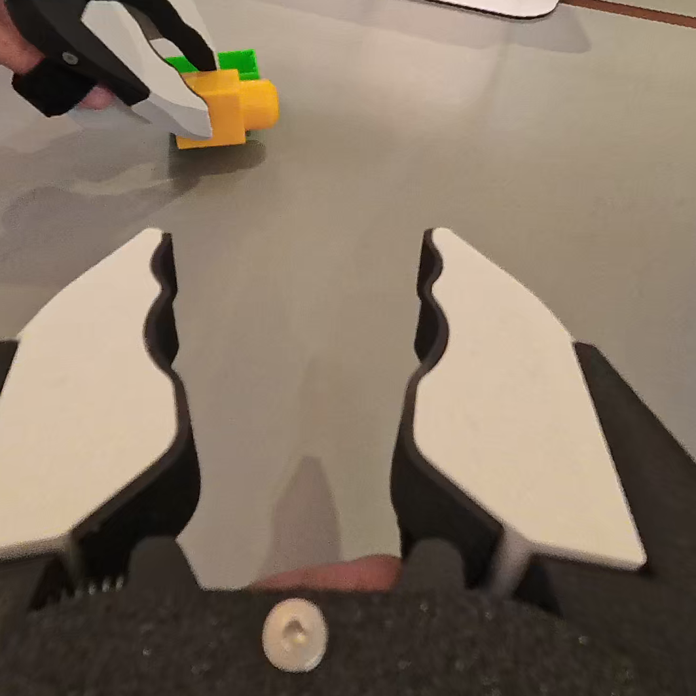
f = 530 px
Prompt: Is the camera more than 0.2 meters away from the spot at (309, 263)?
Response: yep

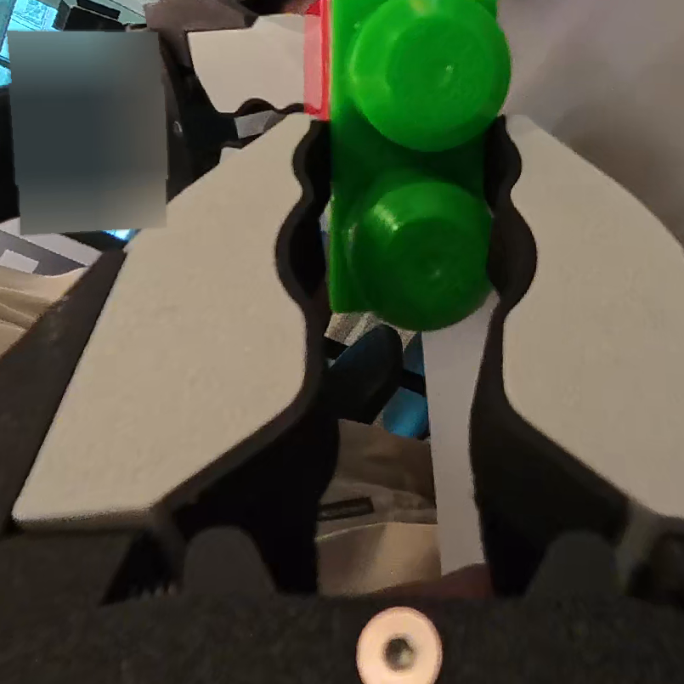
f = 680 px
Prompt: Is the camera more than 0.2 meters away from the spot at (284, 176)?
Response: nope

